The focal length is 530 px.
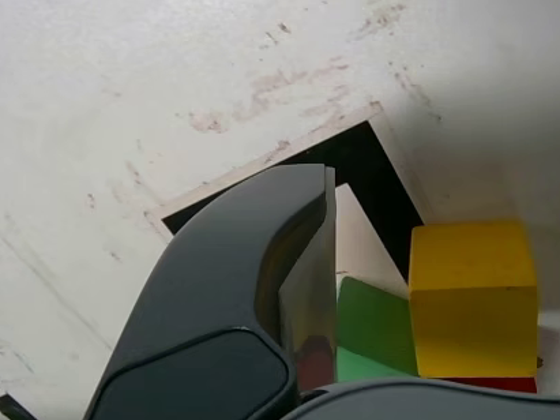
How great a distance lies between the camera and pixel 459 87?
0.171 meters

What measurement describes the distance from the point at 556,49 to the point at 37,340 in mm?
276

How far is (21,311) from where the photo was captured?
279 millimetres

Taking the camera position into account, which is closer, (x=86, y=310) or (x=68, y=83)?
(x=68, y=83)

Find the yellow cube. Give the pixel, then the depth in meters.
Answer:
[472, 295], 0.159 meters

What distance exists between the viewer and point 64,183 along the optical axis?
0.752ft

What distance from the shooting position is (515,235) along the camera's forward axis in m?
0.179

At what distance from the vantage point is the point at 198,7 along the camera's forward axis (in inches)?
7.06

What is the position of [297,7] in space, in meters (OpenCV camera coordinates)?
(0.006, -0.064, 0.171)

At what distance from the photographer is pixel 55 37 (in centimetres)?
19.7

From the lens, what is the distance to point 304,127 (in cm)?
19.1

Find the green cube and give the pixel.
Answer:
(374,333)

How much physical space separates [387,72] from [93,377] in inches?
8.95

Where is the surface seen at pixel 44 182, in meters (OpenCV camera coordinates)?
(-0.099, -0.012, 0.232)

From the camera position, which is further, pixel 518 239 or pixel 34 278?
pixel 34 278

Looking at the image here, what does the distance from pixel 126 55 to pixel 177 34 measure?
2.2 cm

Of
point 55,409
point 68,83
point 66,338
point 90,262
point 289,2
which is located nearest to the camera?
point 289,2

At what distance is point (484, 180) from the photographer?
184mm

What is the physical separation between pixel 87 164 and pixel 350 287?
11.8 centimetres

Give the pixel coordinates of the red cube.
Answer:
(496,385)
